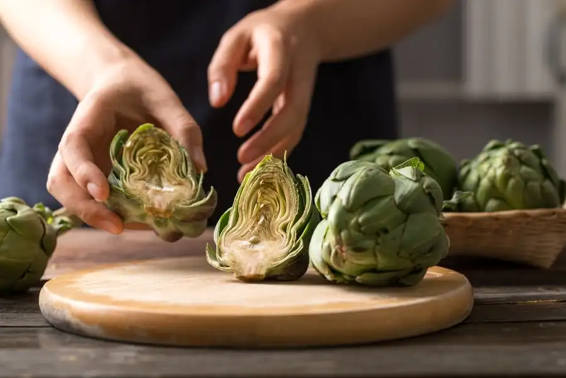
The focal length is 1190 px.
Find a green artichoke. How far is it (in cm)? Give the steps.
Position in the image: (378, 224)
Edges: (309, 247), (442, 204)
Apparent size = √((442 − 309)² + (247 − 204)²) = 140 px
Actual size ≈ 9.8 cm
Distance from the camera = focal length × actual size / apparent size = 1190 × 9.8 / 140 = 83.3 cm
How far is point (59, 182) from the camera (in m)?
1.028
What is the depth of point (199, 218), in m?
0.992
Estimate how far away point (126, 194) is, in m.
0.988
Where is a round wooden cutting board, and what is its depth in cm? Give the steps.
Position in the image: (246, 307)
Edges: (39, 300), (470, 310)
Apparent size = √((470 − 39)² + (310 − 300)²) = 431 px
Actual size ≈ 28.7 cm
Distance from the camera = focal length × actual size / apparent size = 1190 × 28.7 / 431 = 79.2 cm
